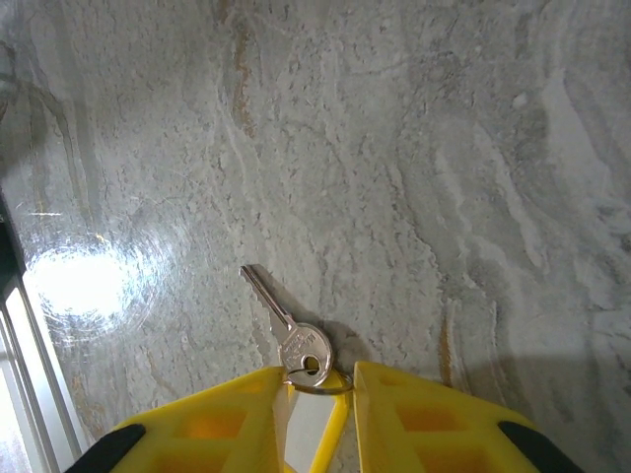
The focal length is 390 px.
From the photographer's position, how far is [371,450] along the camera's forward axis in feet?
0.234

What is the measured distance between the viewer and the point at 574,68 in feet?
0.242

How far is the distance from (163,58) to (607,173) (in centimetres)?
14.0

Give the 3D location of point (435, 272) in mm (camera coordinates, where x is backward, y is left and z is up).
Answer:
(-90, -28, -8)

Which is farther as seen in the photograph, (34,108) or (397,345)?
(34,108)

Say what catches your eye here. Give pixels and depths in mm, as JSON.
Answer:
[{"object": "silver key", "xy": [294, 335], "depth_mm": 111}, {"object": "marble table", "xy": [444, 148], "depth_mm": 88}]

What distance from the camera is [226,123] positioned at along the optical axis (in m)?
0.123

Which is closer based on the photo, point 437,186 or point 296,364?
point 437,186

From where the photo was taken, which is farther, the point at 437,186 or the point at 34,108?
the point at 34,108

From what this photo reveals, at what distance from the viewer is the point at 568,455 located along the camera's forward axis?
0.254ft

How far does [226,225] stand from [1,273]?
17.8 cm

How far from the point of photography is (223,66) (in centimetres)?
12.3

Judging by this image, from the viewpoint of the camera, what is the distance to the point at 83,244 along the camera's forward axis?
17.5 cm

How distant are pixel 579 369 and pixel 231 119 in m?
0.112

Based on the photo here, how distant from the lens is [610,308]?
7.2 centimetres

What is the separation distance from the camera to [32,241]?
20.4cm

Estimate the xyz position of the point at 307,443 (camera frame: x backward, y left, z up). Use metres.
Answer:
(-0.112, 0.003, -0.061)

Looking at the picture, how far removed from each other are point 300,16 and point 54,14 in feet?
0.475
